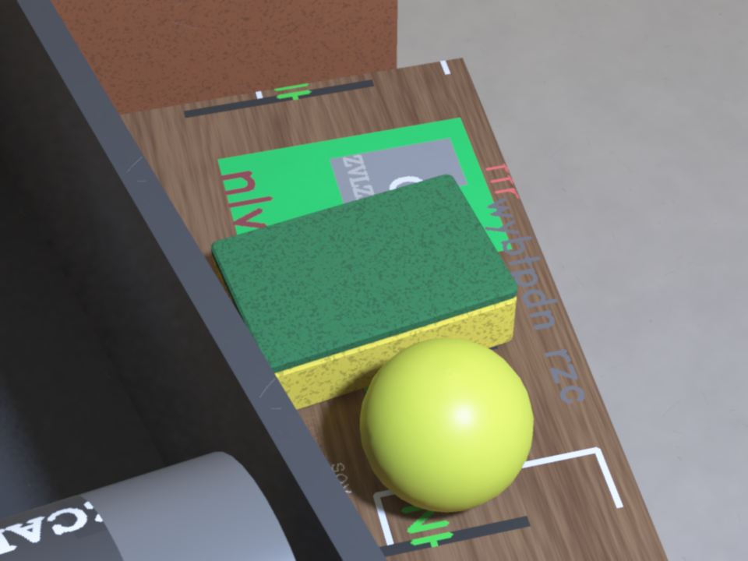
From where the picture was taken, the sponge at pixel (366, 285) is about 714 millimetres away.
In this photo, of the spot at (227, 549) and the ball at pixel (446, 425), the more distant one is the ball at pixel (446, 425).
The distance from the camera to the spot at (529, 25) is 2115 millimetres.
